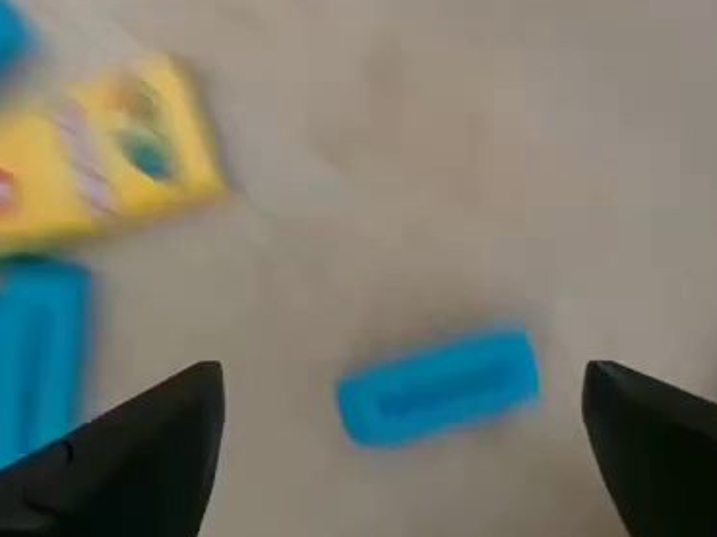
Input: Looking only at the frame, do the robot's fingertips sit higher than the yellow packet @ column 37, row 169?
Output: No.
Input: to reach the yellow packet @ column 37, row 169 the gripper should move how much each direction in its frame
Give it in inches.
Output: Left 3.7 inches / up 0.9 inches / forward 2.9 inches.
